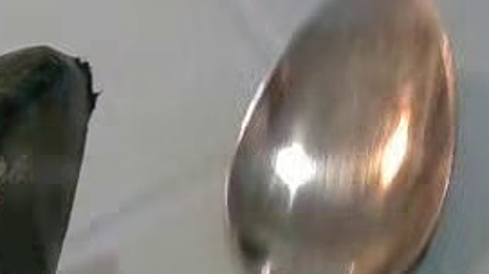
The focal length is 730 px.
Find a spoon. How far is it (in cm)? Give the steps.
Pixel: (338, 177)
Opposite edges: (228, 219), (415, 263)
Span in pixels = sqrt((415 - 228)**2 + (263 - 219)**2) = 192 px
True span ~ 3.2 cm
Distance from the camera = focal length * true span / span in pixels = 730 * 3.2 / 192 = 12.2 cm
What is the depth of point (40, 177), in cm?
8.1
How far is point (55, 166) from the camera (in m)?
0.086
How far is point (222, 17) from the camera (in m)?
0.184
